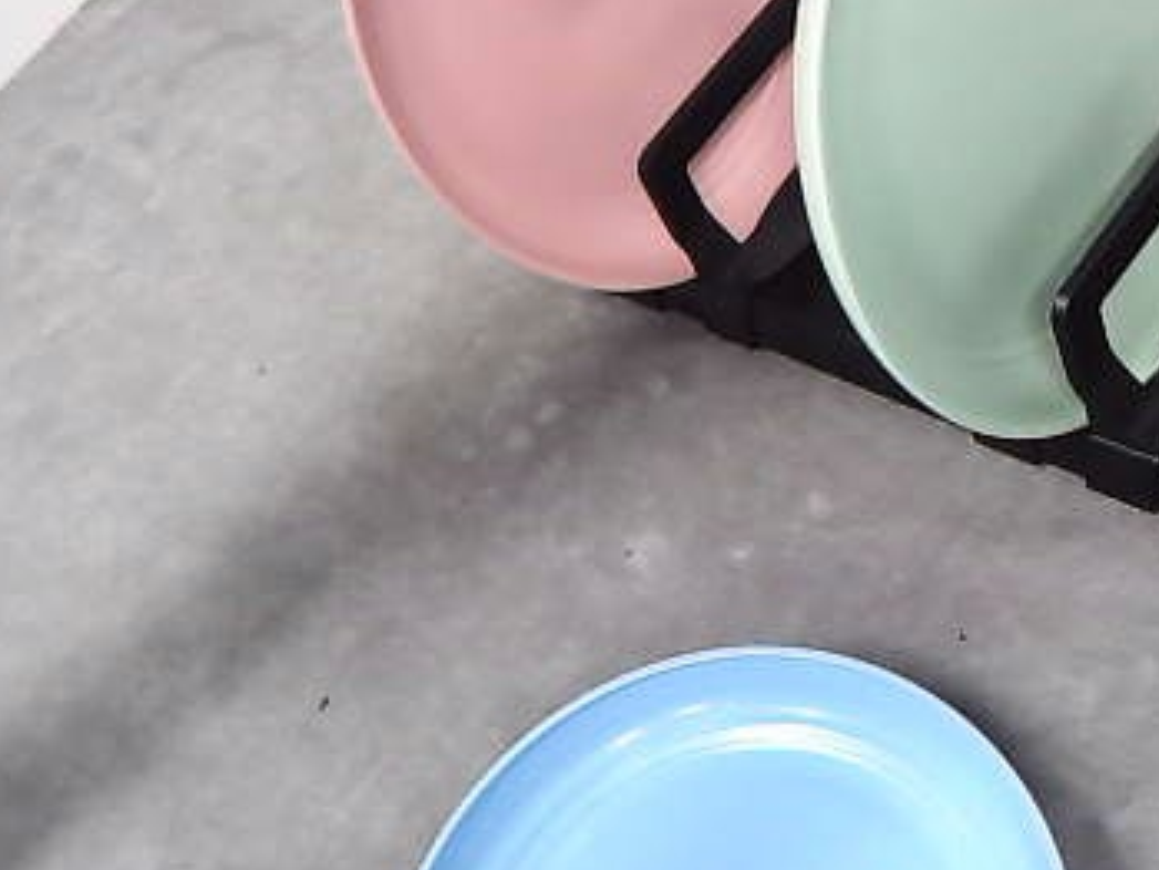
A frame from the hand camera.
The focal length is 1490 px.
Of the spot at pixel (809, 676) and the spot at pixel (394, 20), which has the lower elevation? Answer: The spot at pixel (809, 676).
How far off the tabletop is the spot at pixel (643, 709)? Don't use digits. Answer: Three centimetres.
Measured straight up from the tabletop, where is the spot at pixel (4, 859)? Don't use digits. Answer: Zero centimetres.
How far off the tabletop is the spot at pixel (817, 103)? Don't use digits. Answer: Sixteen centimetres.
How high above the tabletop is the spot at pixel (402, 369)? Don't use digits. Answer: Zero centimetres.
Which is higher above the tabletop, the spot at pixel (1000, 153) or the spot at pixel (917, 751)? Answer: The spot at pixel (1000, 153).
